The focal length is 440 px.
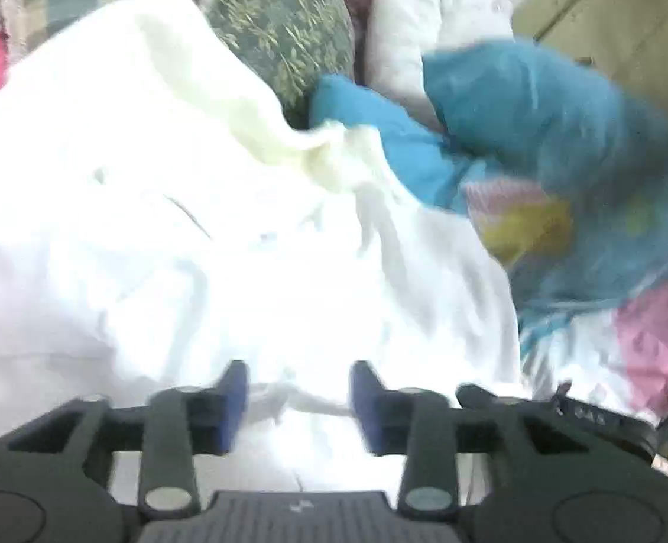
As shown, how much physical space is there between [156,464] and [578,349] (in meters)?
0.548

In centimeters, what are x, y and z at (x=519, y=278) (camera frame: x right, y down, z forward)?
(19.3, 0.7, 43.3)

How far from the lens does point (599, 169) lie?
0.427m

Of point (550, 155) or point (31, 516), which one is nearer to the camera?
point (31, 516)

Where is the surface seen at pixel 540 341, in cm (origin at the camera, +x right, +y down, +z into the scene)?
(24.2, 7.9, 47.6)

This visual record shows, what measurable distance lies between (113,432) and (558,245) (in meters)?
0.455

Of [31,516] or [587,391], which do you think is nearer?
[31,516]

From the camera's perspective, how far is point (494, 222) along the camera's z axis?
442 millimetres

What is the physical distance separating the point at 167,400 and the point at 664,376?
642 mm

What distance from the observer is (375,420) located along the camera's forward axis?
0.342 ft

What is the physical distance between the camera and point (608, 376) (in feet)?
1.605

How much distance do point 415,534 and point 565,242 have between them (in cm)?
44.9

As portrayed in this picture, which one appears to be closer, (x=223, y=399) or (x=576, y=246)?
(x=223, y=399)

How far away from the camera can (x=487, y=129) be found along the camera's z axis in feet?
1.594

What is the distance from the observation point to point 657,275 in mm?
447

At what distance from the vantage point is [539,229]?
43.3 centimetres

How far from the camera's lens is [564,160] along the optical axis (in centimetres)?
43.8

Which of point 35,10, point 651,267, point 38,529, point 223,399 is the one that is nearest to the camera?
point 38,529

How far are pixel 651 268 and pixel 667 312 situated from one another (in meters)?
0.122

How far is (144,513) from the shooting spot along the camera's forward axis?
0.057 meters

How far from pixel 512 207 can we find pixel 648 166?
19.4 centimetres

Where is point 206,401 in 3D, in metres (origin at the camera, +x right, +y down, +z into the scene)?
(-0.030, 0.031, 0.100)

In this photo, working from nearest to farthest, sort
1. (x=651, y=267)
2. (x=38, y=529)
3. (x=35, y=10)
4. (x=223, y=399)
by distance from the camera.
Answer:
1. (x=38, y=529)
2. (x=223, y=399)
3. (x=35, y=10)
4. (x=651, y=267)
